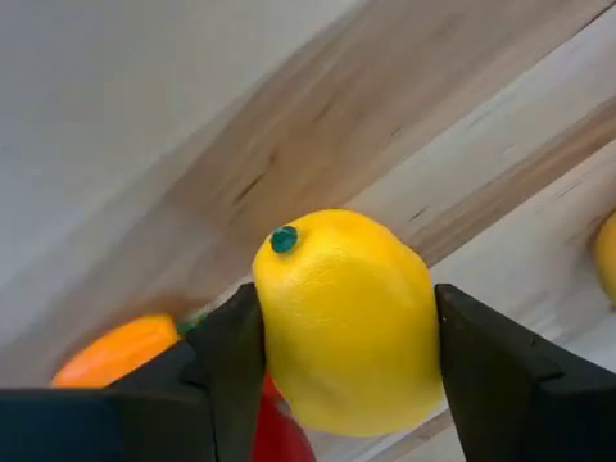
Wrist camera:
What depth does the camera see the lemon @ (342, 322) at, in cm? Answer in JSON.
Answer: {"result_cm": 9.0}
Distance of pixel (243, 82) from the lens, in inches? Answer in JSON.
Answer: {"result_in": 4.0}
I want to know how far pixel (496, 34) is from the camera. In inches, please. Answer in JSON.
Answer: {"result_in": 4.3}
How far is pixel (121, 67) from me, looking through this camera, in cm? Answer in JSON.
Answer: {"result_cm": 9.2}
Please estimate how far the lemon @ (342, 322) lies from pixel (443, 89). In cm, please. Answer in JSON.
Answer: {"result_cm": 7.1}
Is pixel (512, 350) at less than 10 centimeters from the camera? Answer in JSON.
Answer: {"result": true}
